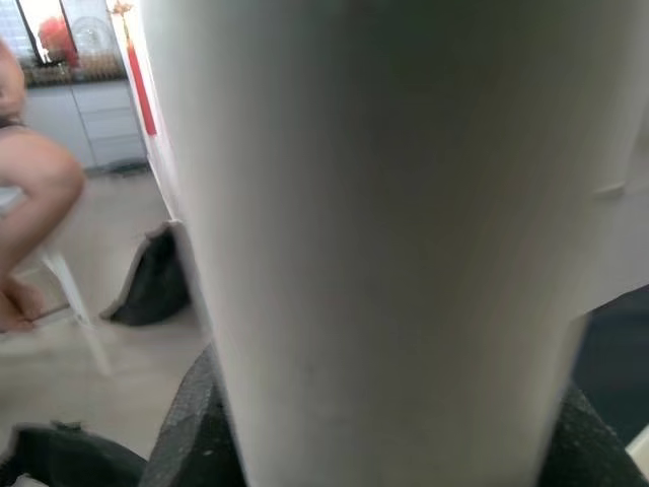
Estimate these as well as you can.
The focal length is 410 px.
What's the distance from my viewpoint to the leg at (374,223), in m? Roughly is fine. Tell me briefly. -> The distance between the lens and the leg at (374,223) is 0.05 m.
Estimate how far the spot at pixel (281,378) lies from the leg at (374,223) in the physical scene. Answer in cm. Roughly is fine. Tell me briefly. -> The distance of the leg at (374,223) from the spot at pixel (281,378) is about 3 cm.
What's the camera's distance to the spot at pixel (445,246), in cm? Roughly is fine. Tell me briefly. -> From the viewpoint of this photo, the spot at pixel (445,246) is 5 cm away.
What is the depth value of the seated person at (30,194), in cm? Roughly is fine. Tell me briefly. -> In this image, the depth of the seated person at (30,194) is roughly 97 cm.
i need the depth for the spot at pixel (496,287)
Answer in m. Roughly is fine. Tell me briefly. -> The distance from the camera to the spot at pixel (496,287) is 0.05 m.
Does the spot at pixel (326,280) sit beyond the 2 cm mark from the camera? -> yep
